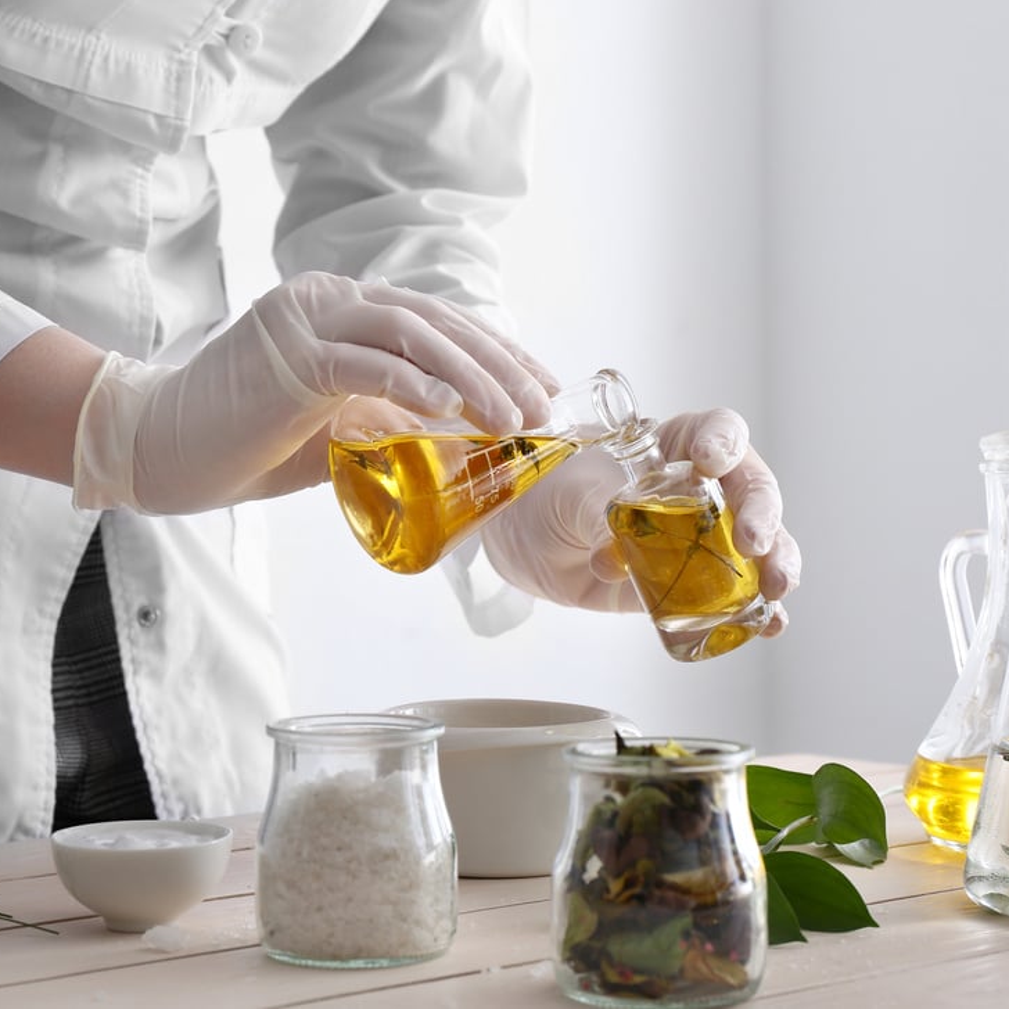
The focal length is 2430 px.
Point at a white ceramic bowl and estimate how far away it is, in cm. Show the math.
Position in the image: (510, 775)
Endpoints: (489, 876), (525, 699)
Size in pixels = √((525 - 489)² + (876 - 699)²) = 181 px
Physical size ≈ 6.8 cm
Depth = focal length · physical size / size in pixels = 2430 · 6.8 / 181 = 91.3 cm
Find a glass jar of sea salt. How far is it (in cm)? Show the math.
Position in the image: (355, 841)
Endpoints: (355, 714), (358, 963)
Size in pixels = √((358 - 355)² + (963 - 714)²) = 249 px
Physical size ≈ 8.2 cm
Depth = focal length · physical size / size in pixels = 2430 · 8.2 / 249 = 80.0 cm
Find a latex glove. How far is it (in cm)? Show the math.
Position in the image: (291, 395)
Endpoints: (78, 451), (510, 341)
Size in pixels = √((510 - 78)² + (451 - 341)²) = 446 px
Physical size ≈ 17.5 cm
Depth = focal length · physical size / size in pixels = 2430 · 17.5 / 446 = 95.3 cm
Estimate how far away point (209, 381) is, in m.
0.965
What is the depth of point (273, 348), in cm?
94.1
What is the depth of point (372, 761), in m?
0.808
